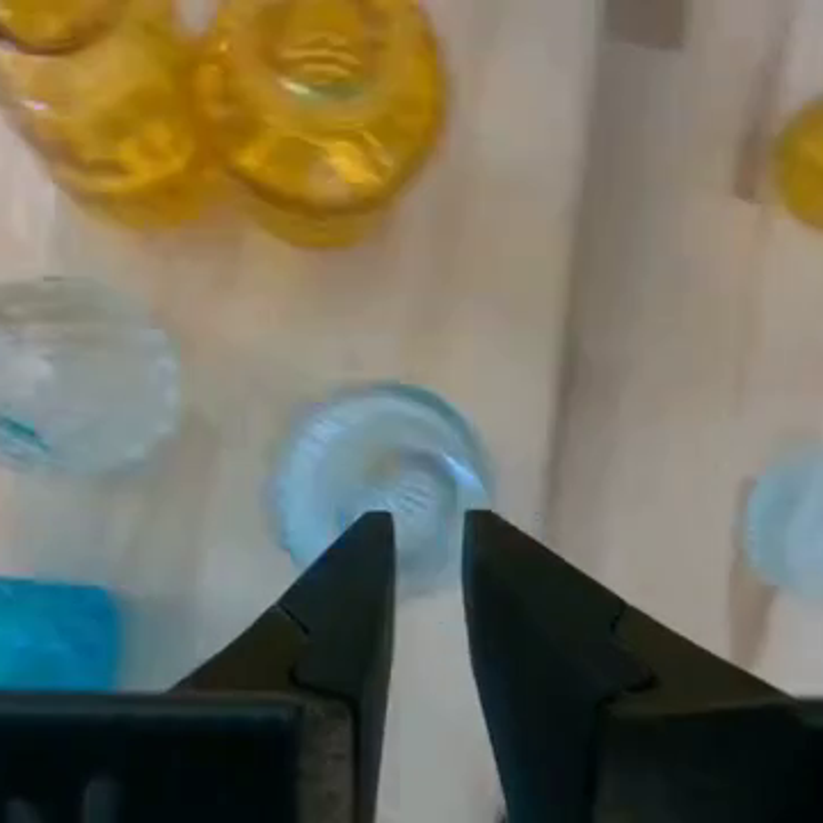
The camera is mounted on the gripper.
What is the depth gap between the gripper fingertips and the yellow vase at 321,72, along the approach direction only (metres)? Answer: 0.105
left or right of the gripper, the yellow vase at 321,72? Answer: left
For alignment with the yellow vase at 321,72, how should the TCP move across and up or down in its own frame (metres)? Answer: left by 0.022 and up by 0.074
